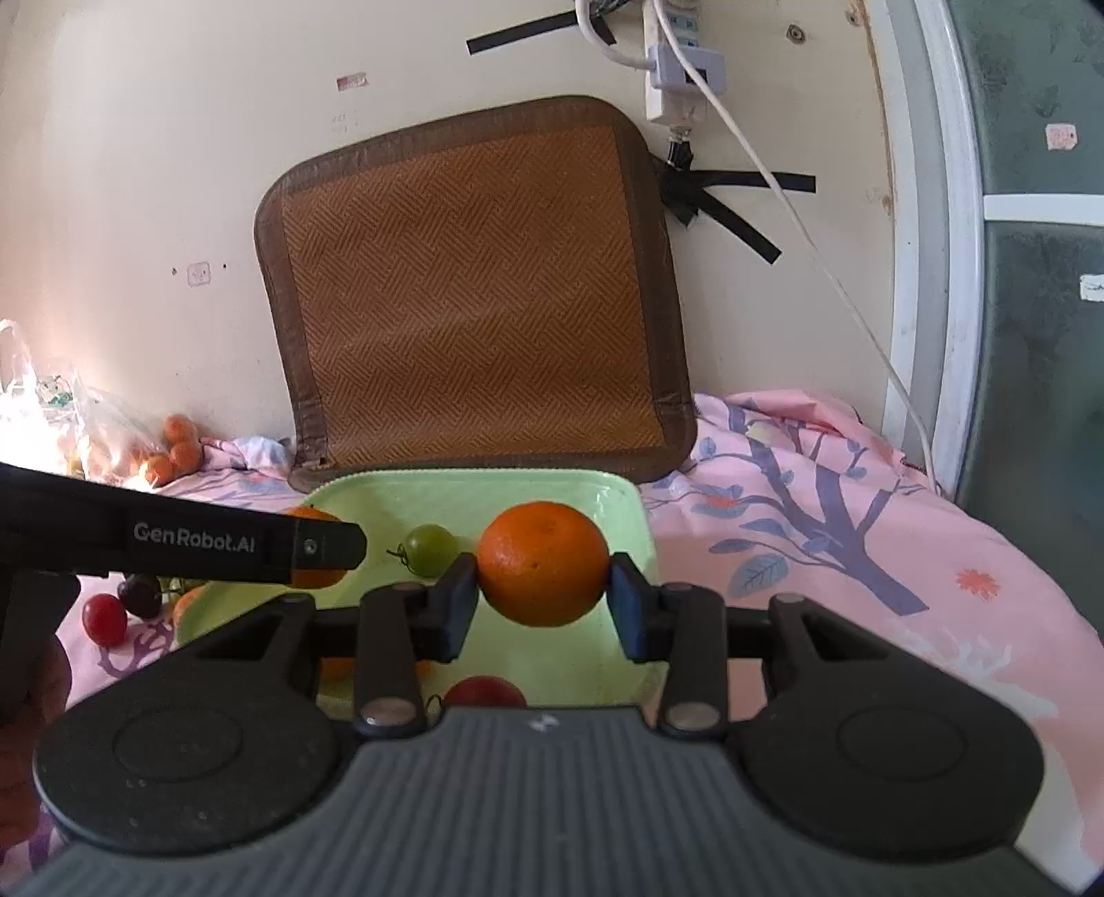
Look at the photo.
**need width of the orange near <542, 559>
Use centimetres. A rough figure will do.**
approximately 3 centimeters

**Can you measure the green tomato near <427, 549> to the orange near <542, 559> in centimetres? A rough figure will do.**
approximately 14 centimeters

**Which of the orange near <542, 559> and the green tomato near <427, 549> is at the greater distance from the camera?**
the green tomato

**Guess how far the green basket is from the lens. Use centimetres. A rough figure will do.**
approximately 20 centimeters

